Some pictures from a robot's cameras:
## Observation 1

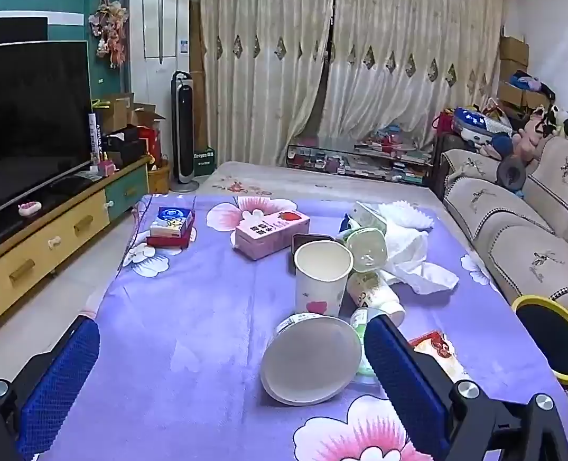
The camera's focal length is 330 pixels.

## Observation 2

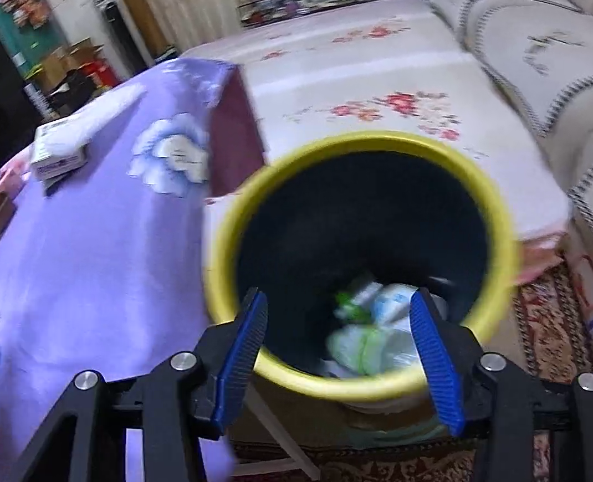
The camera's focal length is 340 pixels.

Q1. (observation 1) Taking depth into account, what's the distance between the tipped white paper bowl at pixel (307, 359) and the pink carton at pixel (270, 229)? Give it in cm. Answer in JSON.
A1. {"value_cm": 25.4}

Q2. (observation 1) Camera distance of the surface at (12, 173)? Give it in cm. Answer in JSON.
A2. {"value_cm": 125.6}

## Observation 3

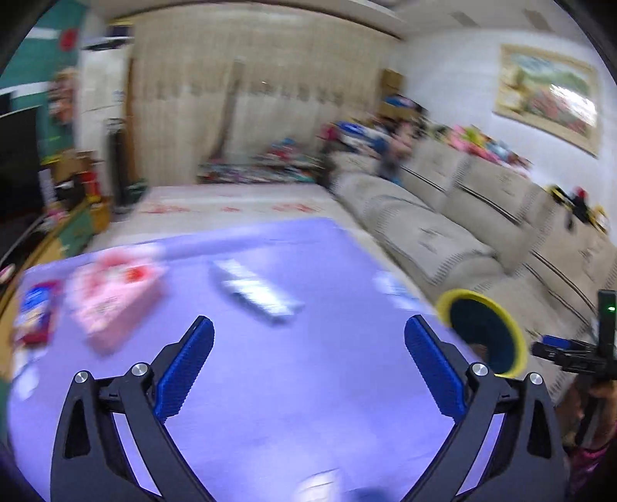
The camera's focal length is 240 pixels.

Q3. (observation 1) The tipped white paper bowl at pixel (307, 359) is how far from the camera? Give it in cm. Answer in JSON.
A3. {"value_cm": 28.7}

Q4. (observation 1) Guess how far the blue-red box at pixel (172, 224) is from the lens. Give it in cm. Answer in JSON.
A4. {"value_cm": 51.0}

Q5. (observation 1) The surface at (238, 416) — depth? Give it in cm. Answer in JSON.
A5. {"value_cm": 26.5}

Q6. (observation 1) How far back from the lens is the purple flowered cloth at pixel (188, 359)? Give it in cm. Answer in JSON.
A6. {"value_cm": 31.6}

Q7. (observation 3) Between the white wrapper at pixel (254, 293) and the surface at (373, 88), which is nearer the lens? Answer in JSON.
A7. {"value": "white wrapper at pixel (254, 293)"}

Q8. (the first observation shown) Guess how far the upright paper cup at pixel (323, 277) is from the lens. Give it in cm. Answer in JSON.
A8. {"value_cm": 34.3}

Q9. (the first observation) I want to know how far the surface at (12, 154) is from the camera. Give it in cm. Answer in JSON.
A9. {"value_cm": 123.3}

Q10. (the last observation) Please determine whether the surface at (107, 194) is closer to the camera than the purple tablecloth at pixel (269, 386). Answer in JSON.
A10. {"value": false}

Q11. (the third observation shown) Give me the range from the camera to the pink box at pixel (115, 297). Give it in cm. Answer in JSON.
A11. {"value_cm": 19.9}

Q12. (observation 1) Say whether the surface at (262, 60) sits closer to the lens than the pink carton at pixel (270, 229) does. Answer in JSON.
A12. {"value": false}

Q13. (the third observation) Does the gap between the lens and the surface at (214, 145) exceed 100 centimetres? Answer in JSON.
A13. {"value": true}

